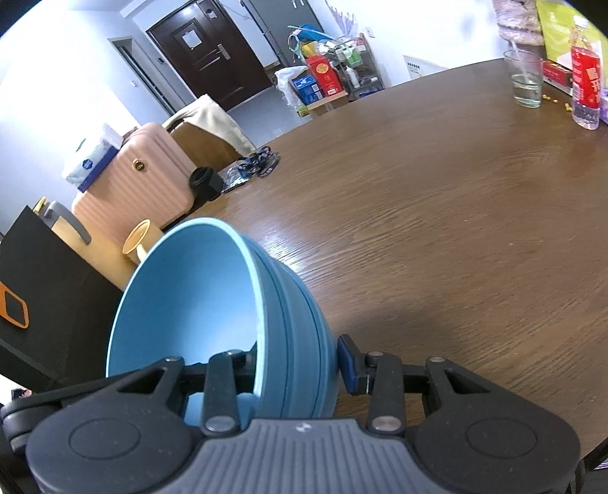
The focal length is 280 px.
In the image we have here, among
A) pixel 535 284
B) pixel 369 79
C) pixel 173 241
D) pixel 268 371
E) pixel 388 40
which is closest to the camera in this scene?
pixel 268 371

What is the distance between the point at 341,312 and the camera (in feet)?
1.023

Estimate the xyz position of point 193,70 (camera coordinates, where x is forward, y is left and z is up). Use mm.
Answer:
(3437, 1831, 3309)

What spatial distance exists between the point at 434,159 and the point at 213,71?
15.641 ft

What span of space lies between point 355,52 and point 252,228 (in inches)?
69.18

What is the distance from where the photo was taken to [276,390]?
85mm

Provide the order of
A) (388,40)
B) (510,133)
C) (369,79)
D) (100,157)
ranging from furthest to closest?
1. (369,79)
2. (388,40)
3. (100,157)
4. (510,133)

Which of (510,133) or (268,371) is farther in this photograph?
(510,133)

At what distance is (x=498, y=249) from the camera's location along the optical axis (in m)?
0.261

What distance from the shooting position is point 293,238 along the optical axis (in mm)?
416

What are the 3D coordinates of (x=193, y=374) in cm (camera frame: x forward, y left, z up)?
(9.0, 4.0, -3.6)

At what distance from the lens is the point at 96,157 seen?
1.439ft

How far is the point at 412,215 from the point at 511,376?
23.0cm

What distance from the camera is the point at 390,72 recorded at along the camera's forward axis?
148.1cm

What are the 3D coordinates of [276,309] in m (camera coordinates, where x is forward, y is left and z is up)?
(0.097, 0.010, -0.013)

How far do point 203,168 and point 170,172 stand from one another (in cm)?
8.4

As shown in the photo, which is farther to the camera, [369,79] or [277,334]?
[369,79]

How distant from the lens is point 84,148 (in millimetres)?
417

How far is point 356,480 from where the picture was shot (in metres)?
0.040

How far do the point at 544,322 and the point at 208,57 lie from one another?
16.549ft

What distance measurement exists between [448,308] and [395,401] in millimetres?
227

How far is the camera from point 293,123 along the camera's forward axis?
256.7cm

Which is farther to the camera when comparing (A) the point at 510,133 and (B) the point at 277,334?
(A) the point at 510,133
